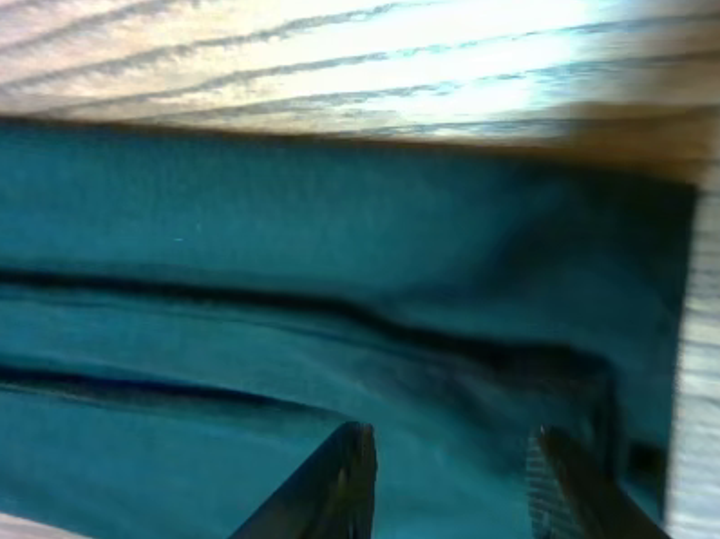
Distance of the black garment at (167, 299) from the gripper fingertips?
approx. 13.9 cm
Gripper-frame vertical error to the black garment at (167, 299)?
down: 2.8 cm
